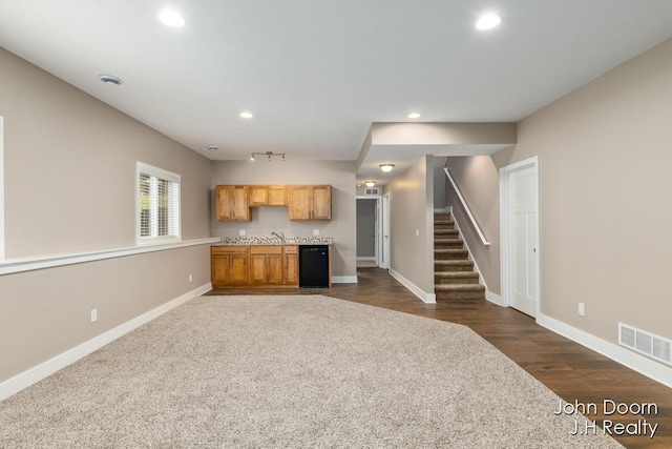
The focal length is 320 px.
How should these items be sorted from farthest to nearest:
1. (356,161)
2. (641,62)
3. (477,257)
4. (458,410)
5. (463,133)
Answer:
(356,161) > (477,257) > (463,133) > (641,62) > (458,410)

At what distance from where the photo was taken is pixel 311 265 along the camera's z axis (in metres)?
6.70

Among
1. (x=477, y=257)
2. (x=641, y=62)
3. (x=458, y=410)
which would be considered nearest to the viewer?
(x=458, y=410)

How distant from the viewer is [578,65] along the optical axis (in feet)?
9.57

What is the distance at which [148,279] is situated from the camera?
445 centimetres

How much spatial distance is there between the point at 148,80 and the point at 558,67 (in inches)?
151

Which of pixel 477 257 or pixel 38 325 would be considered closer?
pixel 38 325

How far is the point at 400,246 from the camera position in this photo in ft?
24.1

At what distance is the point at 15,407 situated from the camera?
90.0 inches

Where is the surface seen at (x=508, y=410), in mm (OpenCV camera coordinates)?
(1158, 1246, 2174)

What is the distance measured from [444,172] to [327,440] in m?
7.15

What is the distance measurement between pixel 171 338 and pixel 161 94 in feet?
8.83

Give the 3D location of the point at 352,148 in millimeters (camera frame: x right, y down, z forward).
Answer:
(304, -1413, 6059)

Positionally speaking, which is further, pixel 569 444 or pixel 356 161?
pixel 356 161

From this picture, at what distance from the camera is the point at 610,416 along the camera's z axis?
7.01 feet

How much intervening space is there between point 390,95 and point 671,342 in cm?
323

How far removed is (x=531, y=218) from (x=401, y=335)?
2436 millimetres

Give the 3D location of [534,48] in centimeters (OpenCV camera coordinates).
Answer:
(160, -141, 261)

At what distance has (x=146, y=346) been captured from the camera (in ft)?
11.3

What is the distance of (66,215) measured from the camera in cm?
315

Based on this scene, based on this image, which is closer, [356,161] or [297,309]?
[297,309]

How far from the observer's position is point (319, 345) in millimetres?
3422

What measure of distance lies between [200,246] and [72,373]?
138 inches
